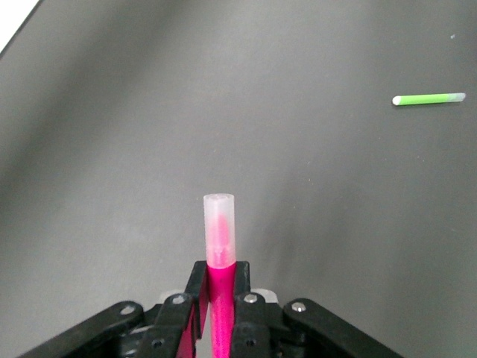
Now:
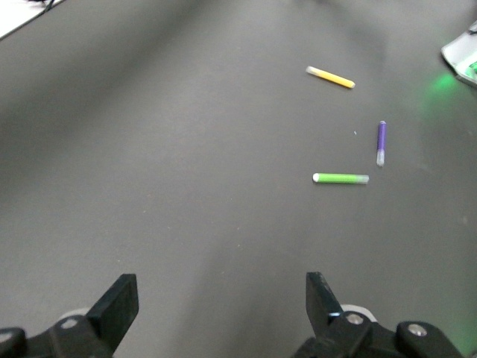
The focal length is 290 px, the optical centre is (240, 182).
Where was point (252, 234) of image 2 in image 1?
[323, 168]
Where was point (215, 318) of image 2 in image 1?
[287, 247]
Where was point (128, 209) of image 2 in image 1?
[200, 149]
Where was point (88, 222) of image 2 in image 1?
[166, 164]
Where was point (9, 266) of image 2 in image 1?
[110, 205]
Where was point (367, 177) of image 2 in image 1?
[462, 95]
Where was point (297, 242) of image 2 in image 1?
[371, 174]
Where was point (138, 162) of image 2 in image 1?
[203, 100]
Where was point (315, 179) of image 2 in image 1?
[395, 102]
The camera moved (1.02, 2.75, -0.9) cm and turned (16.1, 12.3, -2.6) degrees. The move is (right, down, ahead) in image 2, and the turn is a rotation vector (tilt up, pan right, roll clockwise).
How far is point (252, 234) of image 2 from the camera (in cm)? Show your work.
In image 1: (323, 168)
Lens distortion: small
Without the rotation = (323, 168) rotated by (-16.1, -12.3, 2.6) degrees = (258, 252)
Shift in y = 252 − 234 = 18 px
Pixels from centre = 252 − 182 = 70 px
Depth = (focal length × move down − pixels from centre × move ahead) ÷ shift = (290 × 2.75 − 70 × (-0.9)) ÷ 18 = (797.5 − (-63)) ÷ 18 = 860.5 ÷ 18 = 47.8 cm
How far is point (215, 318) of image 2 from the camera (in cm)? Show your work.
In image 1: (287, 247)
Lens distortion: small
Without the rotation = (287, 247) rotated by (-16.1, -12.3, 2.6) degrees = (220, 341)
Shift in y = 341 − 318 = 23 px
Pixels from centre = 341 − 182 = 159 px
Depth = (focal length × move down − pixels from centre × move ahead) ÷ shift = (290 × 2.75 − 159 × (-0.9)) ÷ 23 = (797.5 − (-143.1)) ÷ 23 = 940.6 ÷ 23 = 40.9 cm
